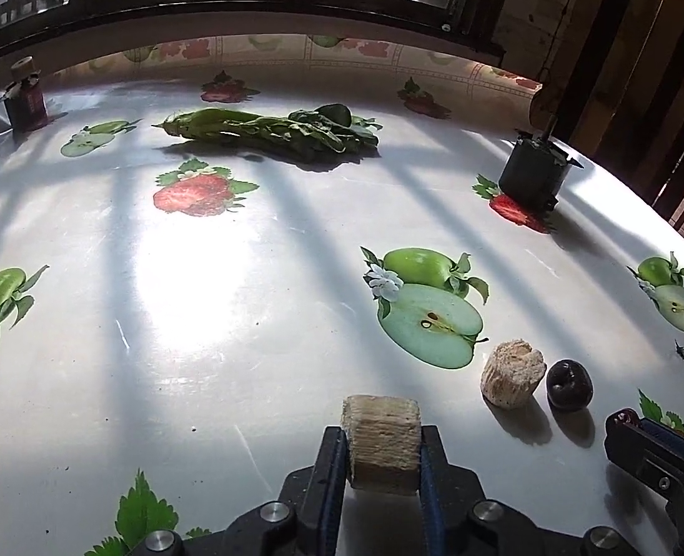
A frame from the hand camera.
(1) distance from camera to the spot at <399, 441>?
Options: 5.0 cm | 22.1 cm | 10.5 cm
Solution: 10.5 cm
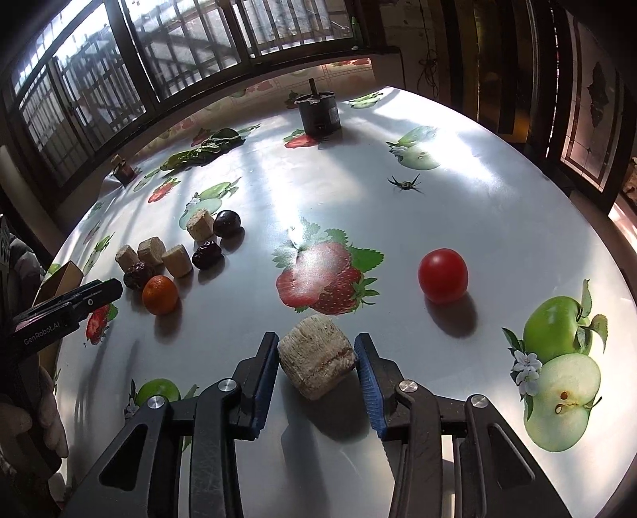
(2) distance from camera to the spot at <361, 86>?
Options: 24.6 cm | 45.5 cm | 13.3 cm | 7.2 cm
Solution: 45.5 cm
